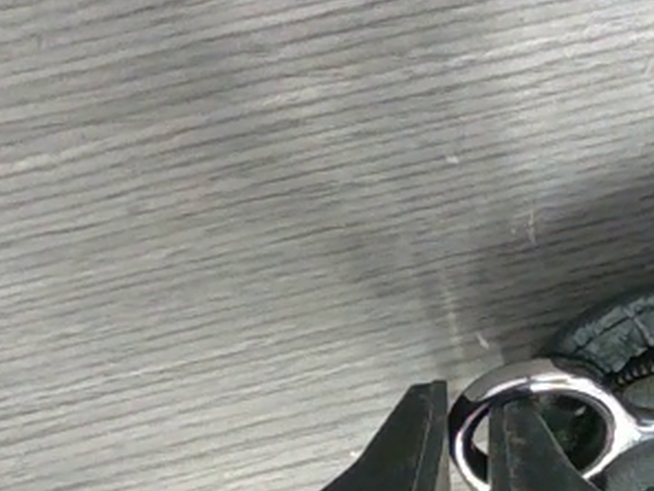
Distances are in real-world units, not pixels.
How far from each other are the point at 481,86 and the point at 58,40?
57mm

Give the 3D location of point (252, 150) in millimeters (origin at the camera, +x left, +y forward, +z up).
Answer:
(10, 142, 14)

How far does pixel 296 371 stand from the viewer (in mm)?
163

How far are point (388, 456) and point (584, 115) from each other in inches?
2.50

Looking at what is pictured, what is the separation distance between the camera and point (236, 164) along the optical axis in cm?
14.3

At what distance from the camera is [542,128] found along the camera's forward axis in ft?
0.465

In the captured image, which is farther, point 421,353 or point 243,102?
point 421,353

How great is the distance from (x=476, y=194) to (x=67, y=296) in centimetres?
6.5

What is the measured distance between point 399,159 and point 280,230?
0.021 meters

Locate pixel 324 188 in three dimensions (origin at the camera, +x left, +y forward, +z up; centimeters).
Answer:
(0.0, 14.6, 0.9)

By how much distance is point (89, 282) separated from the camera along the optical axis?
0.501 ft

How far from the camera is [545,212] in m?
0.149

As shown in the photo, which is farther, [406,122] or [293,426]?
[293,426]

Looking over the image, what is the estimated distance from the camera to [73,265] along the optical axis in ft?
0.495

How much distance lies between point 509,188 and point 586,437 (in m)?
0.043

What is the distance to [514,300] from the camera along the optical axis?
0.158m

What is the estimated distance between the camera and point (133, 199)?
14.5 centimetres

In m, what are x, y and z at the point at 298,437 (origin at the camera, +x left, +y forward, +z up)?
(0.005, 0.171, -0.034)

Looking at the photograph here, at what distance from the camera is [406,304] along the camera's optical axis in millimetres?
158

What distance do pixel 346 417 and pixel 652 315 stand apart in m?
0.057

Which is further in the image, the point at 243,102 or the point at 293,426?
the point at 293,426
